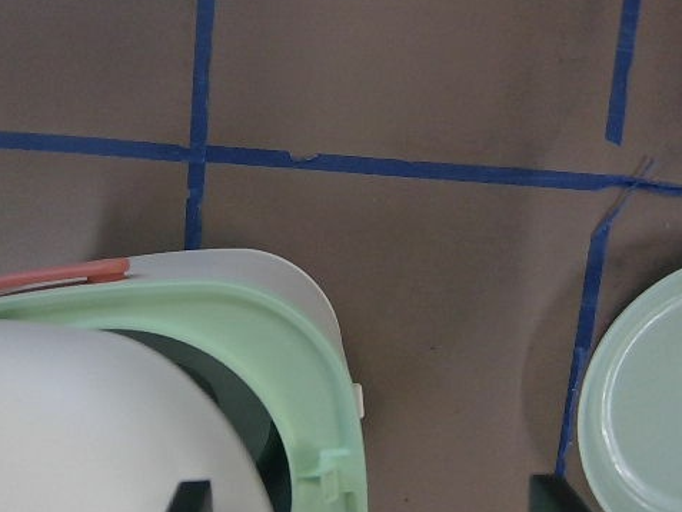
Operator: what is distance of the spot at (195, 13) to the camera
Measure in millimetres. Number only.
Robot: 380
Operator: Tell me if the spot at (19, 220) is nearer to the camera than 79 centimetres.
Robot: Yep.
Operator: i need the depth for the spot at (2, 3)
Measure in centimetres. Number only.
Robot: 37.7
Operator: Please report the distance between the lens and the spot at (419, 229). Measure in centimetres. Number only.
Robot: 40.2
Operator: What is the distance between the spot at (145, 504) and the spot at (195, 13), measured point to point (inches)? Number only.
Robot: 10.9
